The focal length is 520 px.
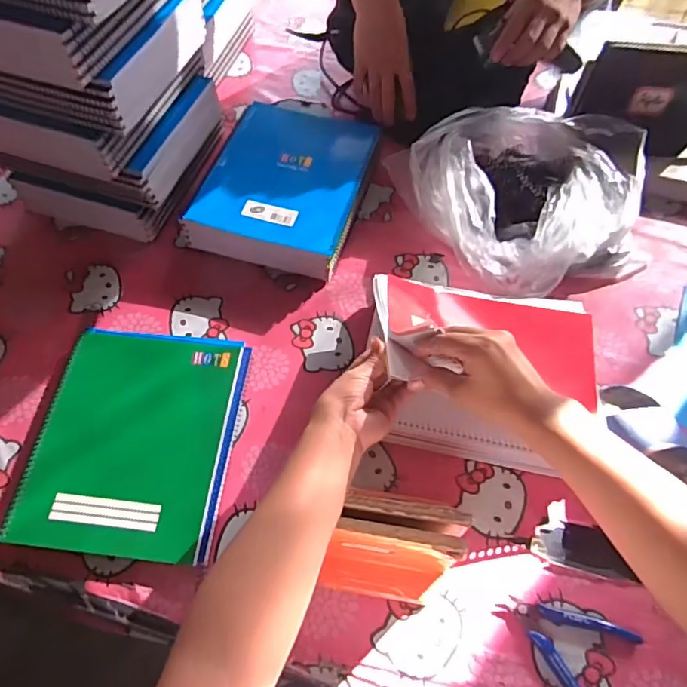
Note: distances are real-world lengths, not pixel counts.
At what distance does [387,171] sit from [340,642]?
625 millimetres

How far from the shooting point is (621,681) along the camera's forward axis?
47.6 centimetres

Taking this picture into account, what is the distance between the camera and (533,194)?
722 millimetres

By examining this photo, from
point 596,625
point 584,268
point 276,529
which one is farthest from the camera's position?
point 584,268

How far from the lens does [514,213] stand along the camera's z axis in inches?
29.67

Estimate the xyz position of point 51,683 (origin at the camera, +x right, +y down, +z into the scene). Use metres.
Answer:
(-0.816, 0.951, 1.387)

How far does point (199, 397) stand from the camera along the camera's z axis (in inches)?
23.31

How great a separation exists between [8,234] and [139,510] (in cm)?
47.1

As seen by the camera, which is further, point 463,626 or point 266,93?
point 266,93

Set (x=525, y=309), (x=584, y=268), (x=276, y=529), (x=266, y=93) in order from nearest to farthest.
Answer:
(x=276, y=529), (x=525, y=309), (x=584, y=268), (x=266, y=93)

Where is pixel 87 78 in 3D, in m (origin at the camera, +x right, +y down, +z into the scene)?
(-0.263, -0.269, 0.532)

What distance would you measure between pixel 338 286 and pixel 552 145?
0.38 meters

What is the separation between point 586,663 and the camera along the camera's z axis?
48.3 cm

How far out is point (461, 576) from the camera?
0.52 m

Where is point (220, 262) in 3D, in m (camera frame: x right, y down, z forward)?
(-0.170, -0.110, 0.714)

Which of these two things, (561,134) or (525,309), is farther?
(561,134)

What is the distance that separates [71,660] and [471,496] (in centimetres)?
145.2

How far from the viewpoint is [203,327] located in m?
0.66

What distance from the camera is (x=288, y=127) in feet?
2.60

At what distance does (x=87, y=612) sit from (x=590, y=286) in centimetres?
71.6

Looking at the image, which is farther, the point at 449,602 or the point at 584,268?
the point at 584,268

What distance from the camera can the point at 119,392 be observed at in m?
0.59

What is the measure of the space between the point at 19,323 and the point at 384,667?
58.9cm
